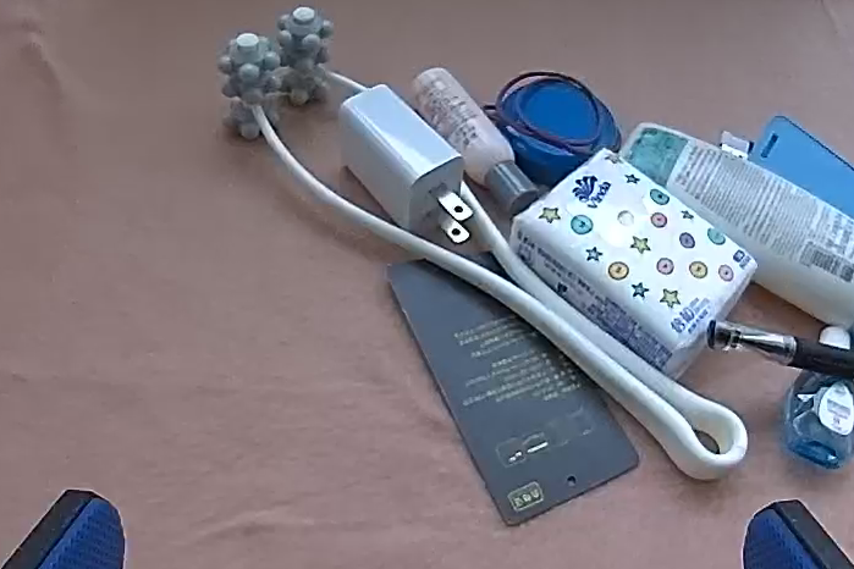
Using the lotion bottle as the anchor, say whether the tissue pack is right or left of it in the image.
left
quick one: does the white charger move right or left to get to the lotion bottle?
right
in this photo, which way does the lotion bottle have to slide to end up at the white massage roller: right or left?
left
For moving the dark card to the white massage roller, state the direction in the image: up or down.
up
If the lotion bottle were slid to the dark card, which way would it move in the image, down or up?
down
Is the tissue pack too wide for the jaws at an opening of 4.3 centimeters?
yep
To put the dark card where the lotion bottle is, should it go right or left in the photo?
right
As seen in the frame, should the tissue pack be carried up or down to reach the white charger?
up
